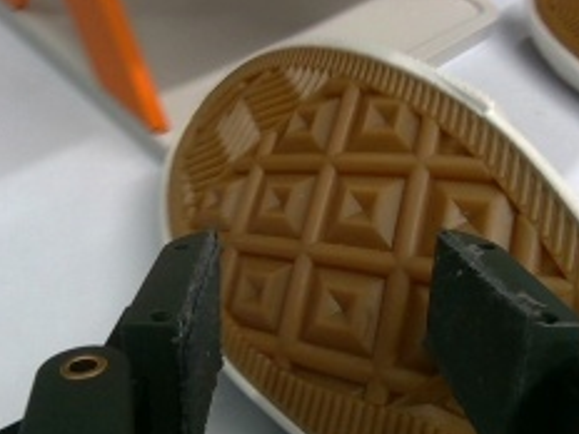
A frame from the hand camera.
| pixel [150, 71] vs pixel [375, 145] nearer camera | Pixel [375, 145]. |
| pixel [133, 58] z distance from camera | 20.1 centimetres. |
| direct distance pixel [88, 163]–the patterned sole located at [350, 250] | 12.8 centimetres. |
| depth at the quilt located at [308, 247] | Not found. |
